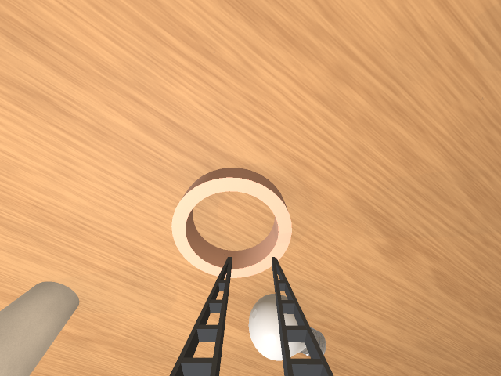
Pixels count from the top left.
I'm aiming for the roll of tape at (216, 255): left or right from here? left
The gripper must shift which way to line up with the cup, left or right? left
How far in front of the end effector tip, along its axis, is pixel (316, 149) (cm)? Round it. 4 cm
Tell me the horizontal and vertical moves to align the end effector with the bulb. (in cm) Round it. 2 cm right, 8 cm down
